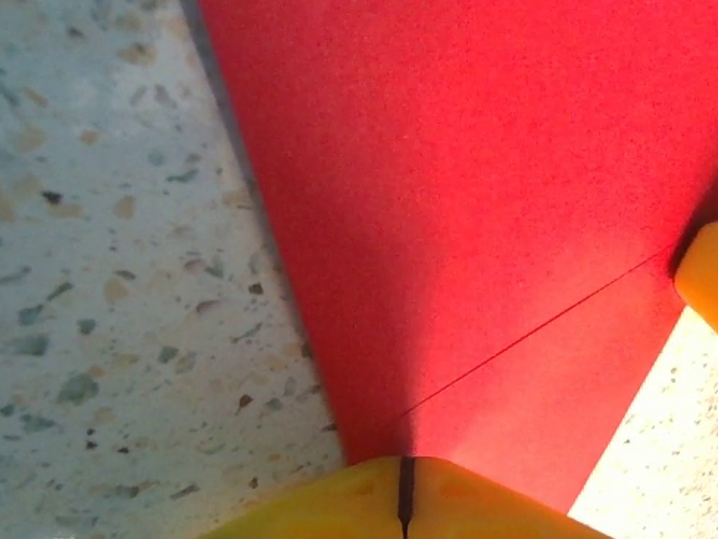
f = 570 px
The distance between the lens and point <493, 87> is 7 centimeters.
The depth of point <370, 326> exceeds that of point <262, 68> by 2 centimeters.
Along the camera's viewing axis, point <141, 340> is 6 centimeters out.
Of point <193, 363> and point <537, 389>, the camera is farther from point <537, 389>.
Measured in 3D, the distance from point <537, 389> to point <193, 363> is 6 centimeters.
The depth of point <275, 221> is 6 centimeters.
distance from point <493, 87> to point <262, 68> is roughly 3 centimeters
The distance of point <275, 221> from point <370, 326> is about 2 centimeters.
